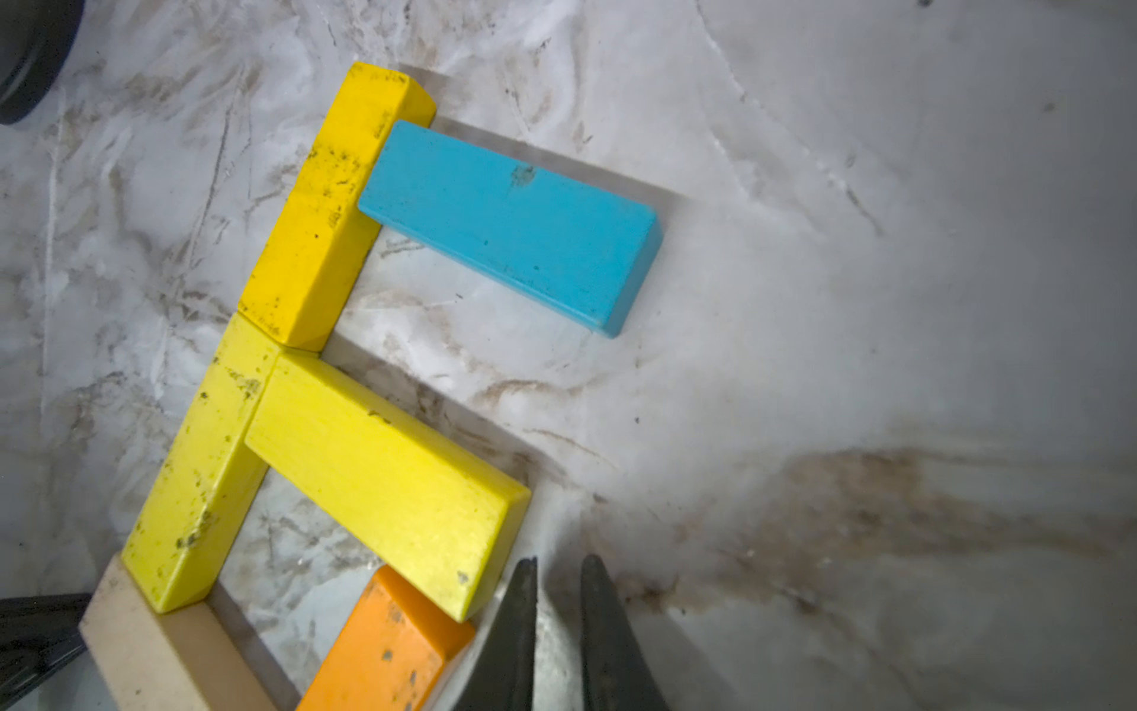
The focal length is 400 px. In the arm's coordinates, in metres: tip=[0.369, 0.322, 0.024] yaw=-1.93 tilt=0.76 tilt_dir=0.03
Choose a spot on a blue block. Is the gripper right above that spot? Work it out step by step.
Blue block: at (551, 235)
Where the gripper would land: (569, 575)
Error right in the image ≈ 0.002 m
Error up in the image ≈ 0.078 m
Image right, in the arm's axes = (cos(yaw), sin(yaw)) = (cos(-1.93), sin(-1.93)) = (-0.352, -0.936)
Image up, in the arm's axes = (-sin(yaw), cos(yaw)) = (0.936, -0.352)
Move = error right * image right + error up * image up = 0.002 * (-0.352, -0.936) + 0.078 * (0.936, -0.352) = (0.072, -0.029) m
New position = tip + move = (0.369, 0.322) + (0.072, -0.029) = (0.441, 0.293) m
Distance to move = sqrt(0.072^2 + (-0.029)^2) = 0.078 m
Lined up (within 0.02 m)? 0.078 >= 0.02, so no
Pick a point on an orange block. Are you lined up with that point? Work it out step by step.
Orange block: at (397, 645)
Where the gripper would land: (569, 575)
Error right in the image ≈ -0.040 m
Error up in the image ≈ -0.015 m
Image right, in the arm's axes = (cos(yaw), sin(yaw)) = (cos(-1.93), sin(-1.93)) = (-0.352, -0.936)
Image up, in the arm's axes = (-sin(yaw), cos(yaw)) = (0.936, -0.352)
Move = error right * image right + error up * image up = -0.040 * (-0.352, -0.936) + (-0.015) * (0.936, -0.352) = (0.000, 0.043) m
New position = tip + move = (0.369, 0.322) + (0.000, 0.043) = (0.369, 0.365) m
Distance to move = sqrt(0.000^2 + 0.043^2) = 0.043 m
Lined up (within 0.02 m)? 0.043 >= 0.02, so no
